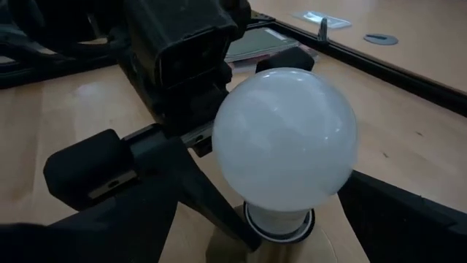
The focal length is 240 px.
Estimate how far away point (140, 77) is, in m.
0.158
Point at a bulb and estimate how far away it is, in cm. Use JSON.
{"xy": [284, 131], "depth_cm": 8.0}
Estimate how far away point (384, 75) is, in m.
0.401
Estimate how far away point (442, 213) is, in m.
0.064
